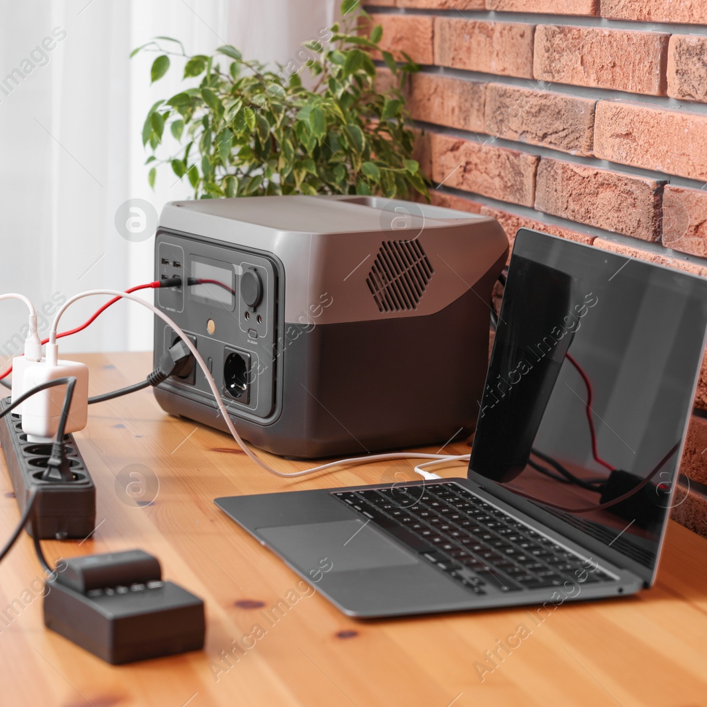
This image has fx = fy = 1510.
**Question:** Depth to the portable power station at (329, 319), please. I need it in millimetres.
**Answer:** The range from the camera to the portable power station at (329, 319) is 1136 mm.

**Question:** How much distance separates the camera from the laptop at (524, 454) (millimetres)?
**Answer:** The camera's distance to the laptop at (524, 454) comes out to 1064 mm.

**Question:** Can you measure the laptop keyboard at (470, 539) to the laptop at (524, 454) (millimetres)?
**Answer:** The laptop at (524, 454) lies at a distance from the laptop keyboard at (470, 539) of about 92 mm.

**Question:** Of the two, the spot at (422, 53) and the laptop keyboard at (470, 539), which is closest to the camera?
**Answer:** Of the spot at (422, 53) and the laptop keyboard at (470, 539), nearest the camera position is the laptop keyboard at (470, 539).

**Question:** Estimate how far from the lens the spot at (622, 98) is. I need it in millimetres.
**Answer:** Seen from the camera, the spot at (622, 98) lies at a depth of 1154 mm.

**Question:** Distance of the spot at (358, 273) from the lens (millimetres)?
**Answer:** In this image, the depth of the spot at (358, 273) is roughly 1137 mm.

